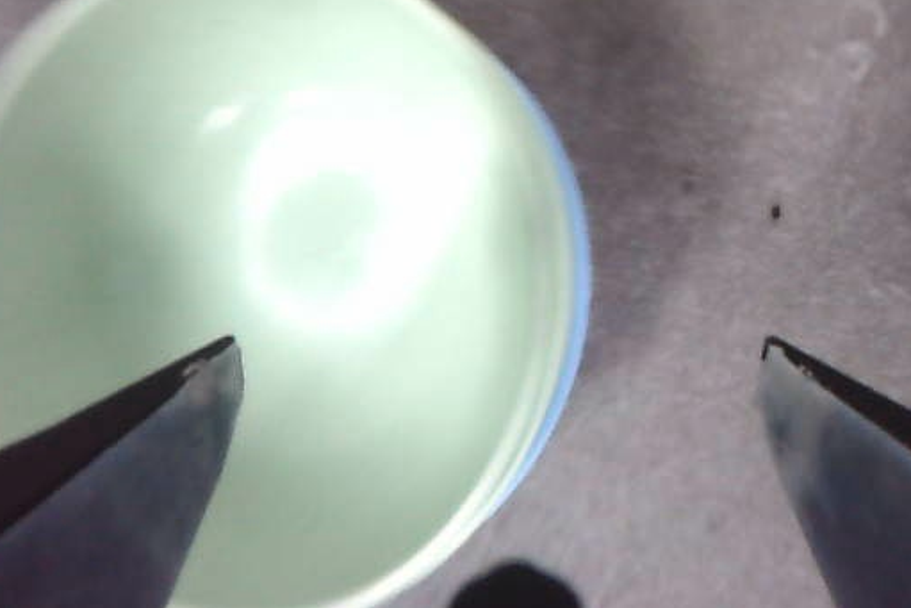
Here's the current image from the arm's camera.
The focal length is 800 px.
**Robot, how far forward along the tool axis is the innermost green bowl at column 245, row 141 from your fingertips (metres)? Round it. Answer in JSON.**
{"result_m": 0.11}

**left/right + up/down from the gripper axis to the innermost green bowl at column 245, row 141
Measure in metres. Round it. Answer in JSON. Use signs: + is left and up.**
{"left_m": 0.07, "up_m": 0.00}

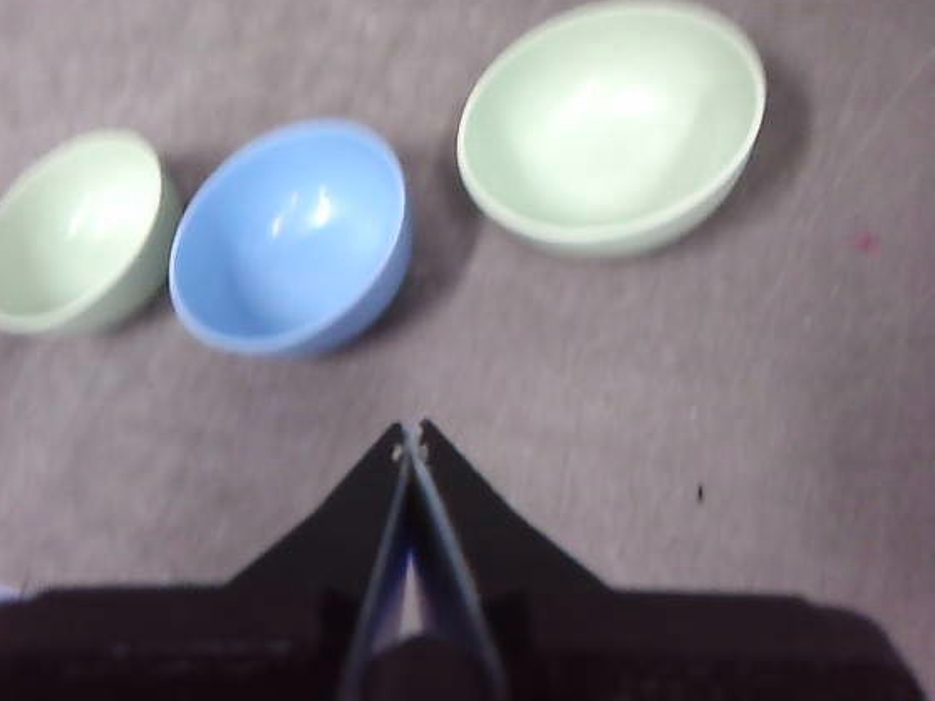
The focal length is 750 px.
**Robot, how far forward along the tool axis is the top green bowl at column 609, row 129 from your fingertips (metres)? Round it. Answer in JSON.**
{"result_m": 0.29}

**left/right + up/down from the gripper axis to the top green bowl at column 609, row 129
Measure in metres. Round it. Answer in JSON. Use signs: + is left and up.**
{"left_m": -0.11, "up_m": 0.01}

